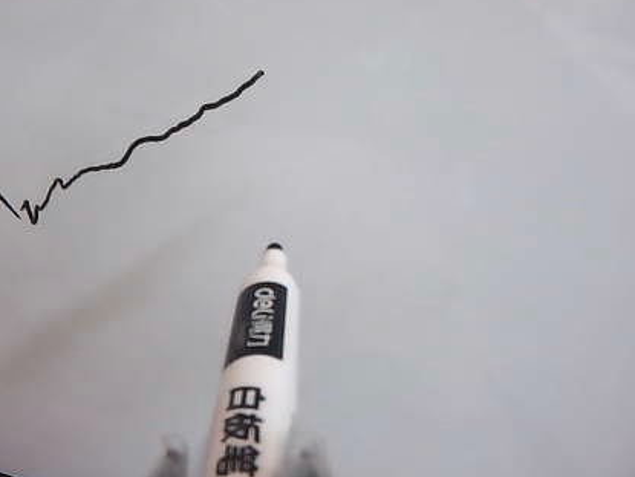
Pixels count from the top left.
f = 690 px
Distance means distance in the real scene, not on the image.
line length point x=101, y=260 to point x=585, y=263: 21.0 cm
point x=435, y=202 depth estimate: 28.1 cm
closer: point x=299, y=52 or point x=533, y=444: Point x=299, y=52
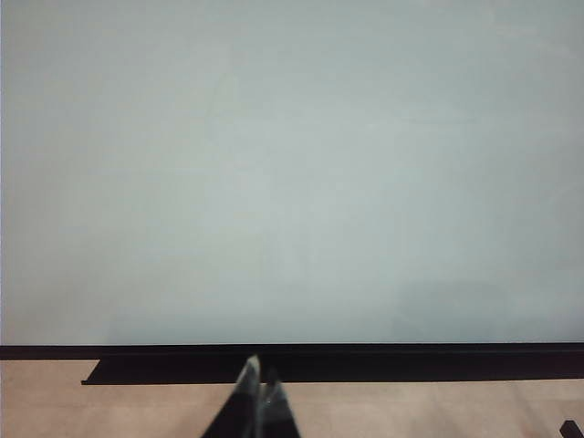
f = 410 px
line length point x=289, y=316 to point x=51, y=306: 31.4 cm
point x=289, y=316 depth estimate: 57.0 cm
closer: point x=5, y=276 or point x=260, y=75: Point x=260, y=75
